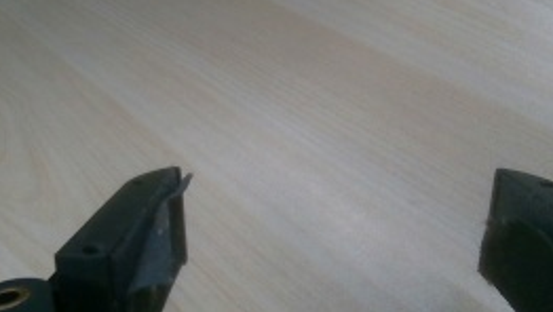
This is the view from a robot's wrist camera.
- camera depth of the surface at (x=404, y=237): 13.8cm
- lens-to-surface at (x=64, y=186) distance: 17.6cm
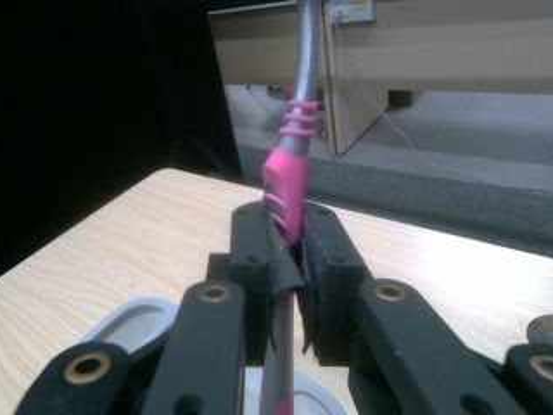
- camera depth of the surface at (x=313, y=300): 8.4cm
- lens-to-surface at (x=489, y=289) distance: 33.0cm
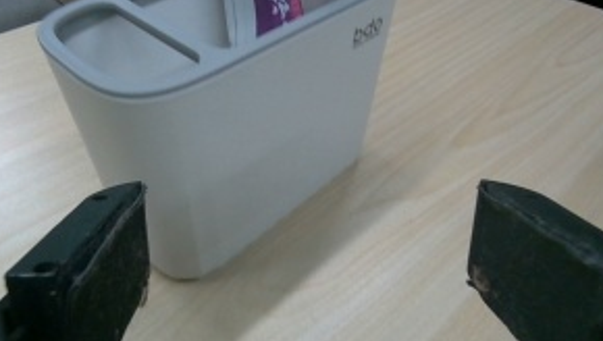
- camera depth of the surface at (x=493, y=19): 42.3cm
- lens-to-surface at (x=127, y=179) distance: 16.1cm
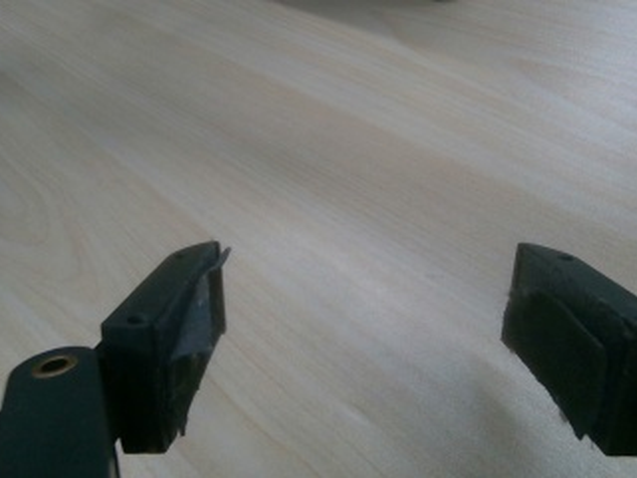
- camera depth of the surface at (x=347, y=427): 12.6cm
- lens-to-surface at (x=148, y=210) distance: 18.6cm
